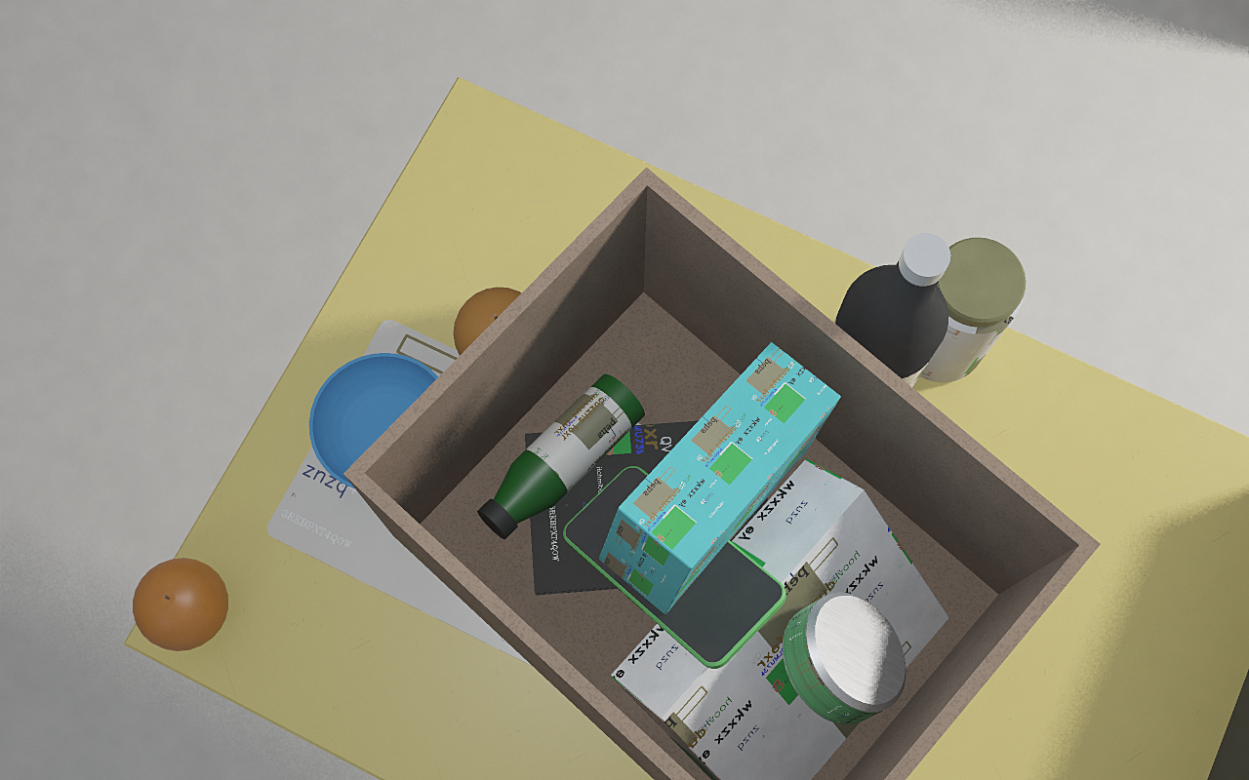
Prompt: What is the depth value of the can at pixel 844,658? (Unit: centimetres) Answer in JSON.
Response: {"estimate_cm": 98.1}

Prompt: the depth at the bottle at pixel 563,454? (Unit: centimetres) Answer in JSON.
Response: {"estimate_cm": 110.2}

Prompt: If I'm looking through this camera, how far away is the box at pixel 753,687? (Unit: centimetres) Answer in JSON.
Response: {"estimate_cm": 102.4}

Prompt: Estimate how far from the lens the spot at pixel 938,326 is. (Unit: centimetres) Answer in JSON.
Response: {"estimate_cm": 102.5}

Prompt: Distance of the box at pixel 753,687 relative to the can at pixel 844,658? (Unit: centimetres) Answer in JSON.
Response: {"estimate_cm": 7.7}

Prompt: What depth does the camera see the spot at pixel 176,588 at? (Unit: centimetres) Answer in JSON.
Response: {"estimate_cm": 111.4}

Prompt: Which is closest to the camera between the spot at pixel 760,740 and the spot at pixel 960,378? Answer in JSON.
Response: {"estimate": "spot at pixel 760,740"}

Prompt: How far is the spot at pixel 614,698 from me, looking through this camera? (Unit: centimetres) Answer in JSON.
Response: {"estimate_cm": 114.9}

